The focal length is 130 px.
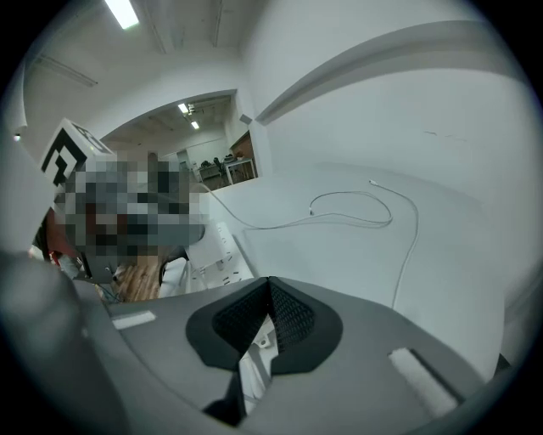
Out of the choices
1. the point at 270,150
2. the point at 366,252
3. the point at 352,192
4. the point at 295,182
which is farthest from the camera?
the point at 270,150

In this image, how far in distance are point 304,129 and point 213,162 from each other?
16.758 feet

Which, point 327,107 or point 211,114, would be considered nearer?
point 327,107

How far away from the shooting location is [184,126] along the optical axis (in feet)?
13.71

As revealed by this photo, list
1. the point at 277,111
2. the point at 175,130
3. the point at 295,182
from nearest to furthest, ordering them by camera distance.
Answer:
the point at 295,182 → the point at 277,111 → the point at 175,130

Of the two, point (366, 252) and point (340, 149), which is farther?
point (340, 149)

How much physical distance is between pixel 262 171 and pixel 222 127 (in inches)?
159.21

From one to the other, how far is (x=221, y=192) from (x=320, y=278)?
0.62 meters

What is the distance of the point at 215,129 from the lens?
15.242 ft

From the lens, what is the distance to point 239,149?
4593mm

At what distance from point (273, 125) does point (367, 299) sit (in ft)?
7.88

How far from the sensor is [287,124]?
5.039 ft

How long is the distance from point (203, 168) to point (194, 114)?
2327mm

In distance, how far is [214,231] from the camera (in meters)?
0.15

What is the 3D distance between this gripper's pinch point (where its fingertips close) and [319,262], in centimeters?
10.5

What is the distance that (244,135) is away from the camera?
3.43m

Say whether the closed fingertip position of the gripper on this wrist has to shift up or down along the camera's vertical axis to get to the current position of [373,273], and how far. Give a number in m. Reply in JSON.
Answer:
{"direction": "down", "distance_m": 0.026}

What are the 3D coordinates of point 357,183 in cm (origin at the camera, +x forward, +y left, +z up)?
(43.9, -32.8, 12.5)

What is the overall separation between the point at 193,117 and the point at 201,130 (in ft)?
2.17

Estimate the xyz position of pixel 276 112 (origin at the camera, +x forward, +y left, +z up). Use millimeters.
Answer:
(1678, -41, 1597)

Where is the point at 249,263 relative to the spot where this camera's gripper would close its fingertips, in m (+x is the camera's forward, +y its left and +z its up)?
(0.091, 0.031, -0.026)

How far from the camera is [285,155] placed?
1.89 meters

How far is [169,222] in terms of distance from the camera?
10.3 centimetres

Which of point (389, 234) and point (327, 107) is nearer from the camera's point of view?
point (389, 234)

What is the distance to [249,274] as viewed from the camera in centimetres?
15.6

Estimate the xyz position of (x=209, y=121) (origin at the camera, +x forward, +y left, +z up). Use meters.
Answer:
(4.420, 2.728, 4.033)

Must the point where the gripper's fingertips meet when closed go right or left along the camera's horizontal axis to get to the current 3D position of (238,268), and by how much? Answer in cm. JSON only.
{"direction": "left", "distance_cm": 4.1}
